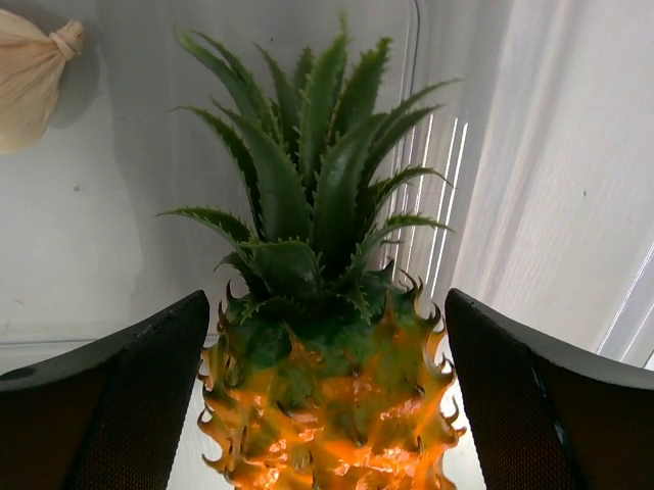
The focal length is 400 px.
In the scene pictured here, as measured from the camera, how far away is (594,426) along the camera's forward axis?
6.3 centimetres

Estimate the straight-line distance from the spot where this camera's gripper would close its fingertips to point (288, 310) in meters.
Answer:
0.02

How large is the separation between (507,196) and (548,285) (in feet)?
0.22

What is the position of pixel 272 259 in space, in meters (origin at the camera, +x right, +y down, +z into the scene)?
(-0.018, 0.006, 0.128)

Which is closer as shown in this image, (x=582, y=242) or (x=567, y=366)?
(x=567, y=366)

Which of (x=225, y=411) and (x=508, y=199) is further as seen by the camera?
(x=508, y=199)

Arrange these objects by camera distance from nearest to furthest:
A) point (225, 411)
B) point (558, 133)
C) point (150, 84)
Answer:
point (225, 411) < point (150, 84) < point (558, 133)

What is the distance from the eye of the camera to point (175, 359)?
11.3 centimetres

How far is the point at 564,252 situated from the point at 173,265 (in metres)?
0.20

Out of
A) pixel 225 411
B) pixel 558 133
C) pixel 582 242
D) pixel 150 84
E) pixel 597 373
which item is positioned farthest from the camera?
pixel 582 242

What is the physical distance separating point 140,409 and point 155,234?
0.348ft

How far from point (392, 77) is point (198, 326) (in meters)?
0.12

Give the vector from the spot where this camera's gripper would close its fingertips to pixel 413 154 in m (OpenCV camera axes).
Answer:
(0.040, -0.057, 0.029)

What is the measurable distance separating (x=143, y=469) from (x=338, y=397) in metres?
0.05

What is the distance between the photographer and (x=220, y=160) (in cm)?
17.1

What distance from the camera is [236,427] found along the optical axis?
5.06 inches

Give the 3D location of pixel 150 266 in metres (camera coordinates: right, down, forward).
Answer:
(-0.085, 0.012, 0.191)

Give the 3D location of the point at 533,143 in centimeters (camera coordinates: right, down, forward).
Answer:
(9.5, -4.5, 18.2)

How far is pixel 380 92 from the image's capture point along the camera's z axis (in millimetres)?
164

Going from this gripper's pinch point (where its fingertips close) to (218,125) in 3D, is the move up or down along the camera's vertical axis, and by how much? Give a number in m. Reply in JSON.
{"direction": "up", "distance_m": 0.064}

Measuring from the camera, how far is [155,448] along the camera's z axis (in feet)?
0.33

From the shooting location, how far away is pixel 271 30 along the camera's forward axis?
14.9cm

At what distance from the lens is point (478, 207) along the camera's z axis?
0.642 ft

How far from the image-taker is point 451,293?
5.50 inches

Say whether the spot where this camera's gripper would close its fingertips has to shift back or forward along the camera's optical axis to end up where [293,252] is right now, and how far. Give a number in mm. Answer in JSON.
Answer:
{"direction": "back", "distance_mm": 23}

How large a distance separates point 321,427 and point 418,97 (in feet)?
0.43
